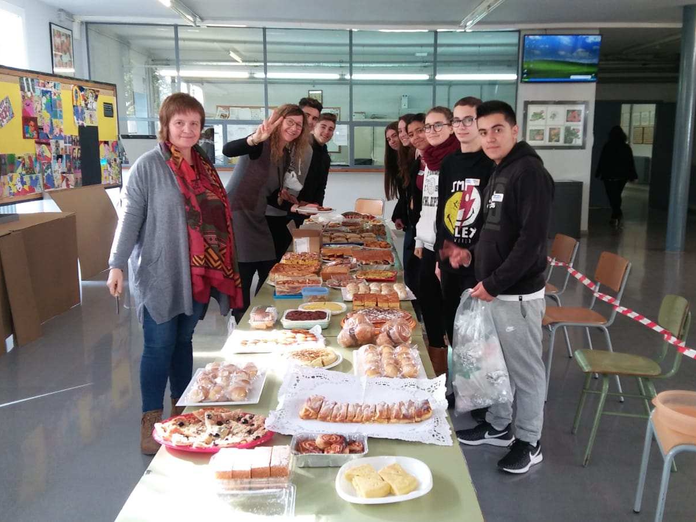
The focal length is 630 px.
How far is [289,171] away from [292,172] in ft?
0.09

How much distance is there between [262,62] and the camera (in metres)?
9.79

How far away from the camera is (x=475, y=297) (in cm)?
269

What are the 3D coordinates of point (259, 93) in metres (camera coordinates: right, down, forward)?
(-1.37, -2.60, 9.84)

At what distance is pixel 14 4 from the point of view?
7.48 meters

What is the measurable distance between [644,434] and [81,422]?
118 inches

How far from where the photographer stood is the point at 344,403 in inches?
69.8

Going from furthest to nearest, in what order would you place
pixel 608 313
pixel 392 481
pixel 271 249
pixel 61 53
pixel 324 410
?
pixel 61 53 > pixel 608 313 > pixel 271 249 > pixel 324 410 > pixel 392 481

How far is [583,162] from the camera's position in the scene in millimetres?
10004

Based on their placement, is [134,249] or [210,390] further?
[134,249]

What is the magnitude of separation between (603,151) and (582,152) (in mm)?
1758

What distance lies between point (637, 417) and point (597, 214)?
10.9 meters

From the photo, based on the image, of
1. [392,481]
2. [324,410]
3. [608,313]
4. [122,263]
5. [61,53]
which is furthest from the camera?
[61,53]

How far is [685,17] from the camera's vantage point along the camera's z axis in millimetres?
8041

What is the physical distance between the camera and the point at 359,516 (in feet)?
4.41

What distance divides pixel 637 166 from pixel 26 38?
53.2ft

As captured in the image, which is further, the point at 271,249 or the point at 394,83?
the point at 394,83

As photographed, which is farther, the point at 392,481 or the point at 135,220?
the point at 135,220

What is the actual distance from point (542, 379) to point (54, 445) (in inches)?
93.8

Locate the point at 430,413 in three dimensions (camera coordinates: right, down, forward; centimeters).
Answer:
(23, 42, 170)

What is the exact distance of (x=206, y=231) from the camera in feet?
9.15

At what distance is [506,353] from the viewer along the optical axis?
271cm

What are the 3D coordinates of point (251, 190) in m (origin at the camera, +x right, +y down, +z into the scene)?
(-0.58, -0.42, 3.81)
